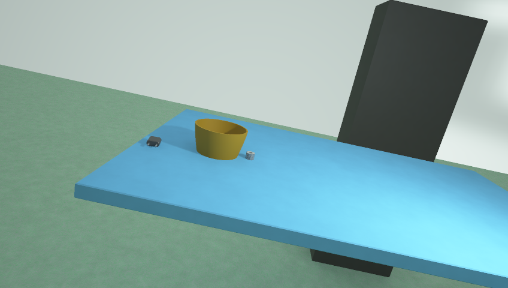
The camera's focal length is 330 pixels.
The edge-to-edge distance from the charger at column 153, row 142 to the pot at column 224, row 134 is 88 mm.
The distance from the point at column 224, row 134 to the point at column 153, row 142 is 181 mm.
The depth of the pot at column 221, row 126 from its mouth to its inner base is 70 mm.
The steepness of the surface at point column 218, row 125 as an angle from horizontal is 81 degrees.
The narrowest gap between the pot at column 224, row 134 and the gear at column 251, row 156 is 17 mm.
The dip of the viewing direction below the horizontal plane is 16 degrees.
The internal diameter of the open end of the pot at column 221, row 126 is 132 mm.
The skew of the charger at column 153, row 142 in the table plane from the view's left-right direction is 83 degrees.
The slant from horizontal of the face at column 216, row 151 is 77 degrees.
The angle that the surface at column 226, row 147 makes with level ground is 78 degrees.
